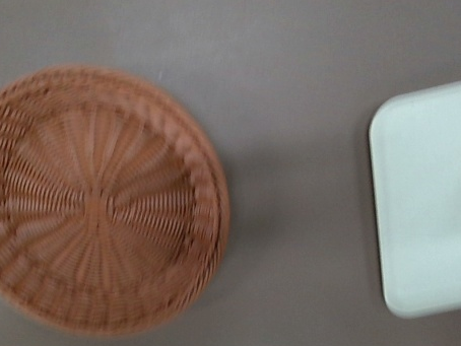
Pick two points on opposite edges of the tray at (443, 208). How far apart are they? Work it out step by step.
True size ~ 27.6 cm
Opposite edges: (443, 85), (443, 312)
Size in pixels = 312 - 85 = 227 px
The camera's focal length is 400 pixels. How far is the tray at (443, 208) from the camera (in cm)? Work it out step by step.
Distance from the camera = focal length * true size / size in pixels = 400 * 27.6 / 227 = 48.6 cm
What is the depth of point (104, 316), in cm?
46.7
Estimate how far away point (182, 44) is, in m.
0.406
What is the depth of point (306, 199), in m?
0.459
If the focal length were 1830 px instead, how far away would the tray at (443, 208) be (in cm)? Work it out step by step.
Distance from the camera = focal length * true size / size in pixels = 1830 * 27.6 / 227 = 222.5 cm
